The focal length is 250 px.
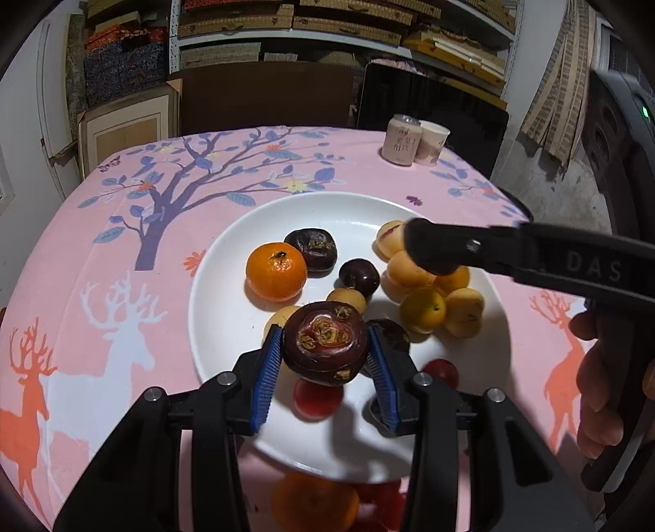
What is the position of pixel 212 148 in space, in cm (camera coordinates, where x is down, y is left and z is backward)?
(-22.7, 20.7, -39.9)

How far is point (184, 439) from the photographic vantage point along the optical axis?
0.381 ft

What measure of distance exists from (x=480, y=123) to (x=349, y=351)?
1625 millimetres

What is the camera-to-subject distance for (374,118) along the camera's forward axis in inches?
41.41

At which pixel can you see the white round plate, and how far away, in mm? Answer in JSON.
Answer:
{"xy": [229, 327], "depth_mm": 167}

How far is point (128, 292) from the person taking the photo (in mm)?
181

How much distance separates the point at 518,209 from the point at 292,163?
17.57 inches

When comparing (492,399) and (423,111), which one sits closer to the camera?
(492,399)

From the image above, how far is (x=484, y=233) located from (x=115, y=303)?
10.82 inches

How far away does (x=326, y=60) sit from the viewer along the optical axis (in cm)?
94.1

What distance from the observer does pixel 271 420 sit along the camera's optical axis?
0.124 metres

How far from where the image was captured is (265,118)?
1026 millimetres

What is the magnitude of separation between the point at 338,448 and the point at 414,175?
17.07 inches

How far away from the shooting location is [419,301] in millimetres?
172

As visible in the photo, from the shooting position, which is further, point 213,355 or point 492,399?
point 213,355

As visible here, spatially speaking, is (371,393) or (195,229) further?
(195,229)

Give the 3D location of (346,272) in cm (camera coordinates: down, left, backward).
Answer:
(0.2, -1.7, -19.5)

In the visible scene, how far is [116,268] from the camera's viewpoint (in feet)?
0.637
